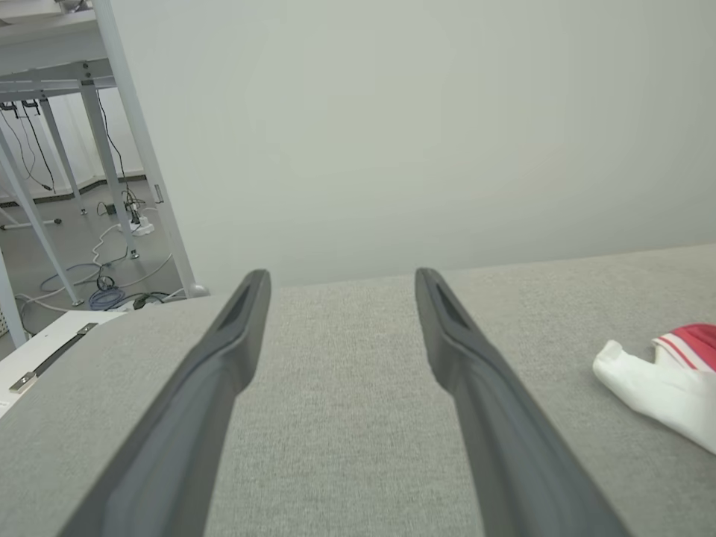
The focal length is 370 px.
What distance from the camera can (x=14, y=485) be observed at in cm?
23.9

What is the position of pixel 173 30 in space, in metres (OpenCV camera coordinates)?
(-0.275, -0.356, 0.502)

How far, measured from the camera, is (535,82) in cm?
57.1

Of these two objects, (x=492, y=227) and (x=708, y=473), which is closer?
(x=708, y=473)

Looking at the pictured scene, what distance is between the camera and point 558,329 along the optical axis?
0.34m

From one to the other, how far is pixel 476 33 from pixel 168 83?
476 mm

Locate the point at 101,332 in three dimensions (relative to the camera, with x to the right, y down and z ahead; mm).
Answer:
(-318, 80, 423)

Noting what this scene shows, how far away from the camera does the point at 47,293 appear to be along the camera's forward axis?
1.25m

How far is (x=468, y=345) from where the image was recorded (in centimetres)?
8.0

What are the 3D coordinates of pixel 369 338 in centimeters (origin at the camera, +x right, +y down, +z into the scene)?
(1.0, 6.5, 34.6)

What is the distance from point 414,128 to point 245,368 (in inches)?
22.96

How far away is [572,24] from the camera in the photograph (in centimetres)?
53.3

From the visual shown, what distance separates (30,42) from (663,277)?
3.544ft

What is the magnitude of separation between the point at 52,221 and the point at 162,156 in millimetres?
2110

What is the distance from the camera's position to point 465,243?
705 mm

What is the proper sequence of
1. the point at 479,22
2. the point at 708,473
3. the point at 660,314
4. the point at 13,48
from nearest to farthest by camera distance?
the point at 708,473 → the point at 660,314 → the point at 479,22 → the point at 13,48

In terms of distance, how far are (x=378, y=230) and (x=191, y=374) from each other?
62.5 cm

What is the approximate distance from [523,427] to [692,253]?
56.1 centimetres

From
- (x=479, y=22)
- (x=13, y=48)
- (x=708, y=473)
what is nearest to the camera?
(x=708, y=473)

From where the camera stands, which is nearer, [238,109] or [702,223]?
[238,109]

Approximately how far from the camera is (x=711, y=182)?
67.3 cm

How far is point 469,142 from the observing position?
24.05 inches

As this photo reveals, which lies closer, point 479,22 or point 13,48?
point 479,22
